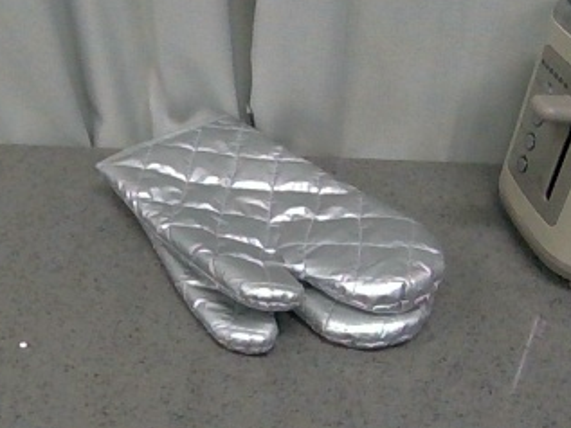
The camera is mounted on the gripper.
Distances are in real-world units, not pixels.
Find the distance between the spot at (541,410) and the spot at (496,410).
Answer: 2.8 centimetres
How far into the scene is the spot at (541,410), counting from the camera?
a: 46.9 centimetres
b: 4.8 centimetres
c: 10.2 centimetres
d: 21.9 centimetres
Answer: a
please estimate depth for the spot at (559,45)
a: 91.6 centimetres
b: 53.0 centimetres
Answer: b
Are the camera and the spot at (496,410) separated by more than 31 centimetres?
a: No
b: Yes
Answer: b
